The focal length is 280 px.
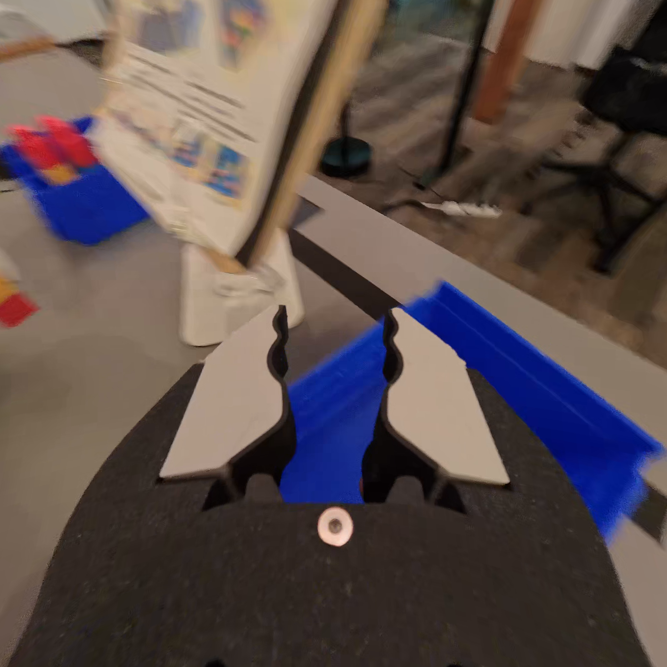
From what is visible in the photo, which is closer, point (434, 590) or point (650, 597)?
point (434, 590)

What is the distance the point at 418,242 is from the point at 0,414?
24.38 inches

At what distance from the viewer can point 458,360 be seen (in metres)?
0.094

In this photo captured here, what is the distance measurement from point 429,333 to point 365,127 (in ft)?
8.543

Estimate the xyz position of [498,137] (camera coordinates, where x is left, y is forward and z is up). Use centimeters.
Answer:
(-119.4, 202.3, 141.5)

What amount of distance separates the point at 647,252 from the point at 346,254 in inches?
72.75

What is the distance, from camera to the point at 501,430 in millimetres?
71

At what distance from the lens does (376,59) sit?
113.37 inches

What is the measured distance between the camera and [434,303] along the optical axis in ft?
1.032

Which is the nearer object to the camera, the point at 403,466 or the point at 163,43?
the point at 403,466

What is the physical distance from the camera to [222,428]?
0.230 ft

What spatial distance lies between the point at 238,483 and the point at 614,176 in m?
2.143

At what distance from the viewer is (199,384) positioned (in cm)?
8.3

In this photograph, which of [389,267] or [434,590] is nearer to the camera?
[434,590]

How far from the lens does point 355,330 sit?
1.271ft

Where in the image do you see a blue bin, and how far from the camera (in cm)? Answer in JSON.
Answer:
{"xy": [523, 393], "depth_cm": 27.9}

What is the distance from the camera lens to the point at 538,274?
136.1 centimetres

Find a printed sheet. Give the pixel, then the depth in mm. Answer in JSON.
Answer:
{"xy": [202, 119], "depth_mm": 236}

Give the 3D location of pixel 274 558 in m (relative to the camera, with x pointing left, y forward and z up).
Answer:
(0.010, 0.045, -0.036)
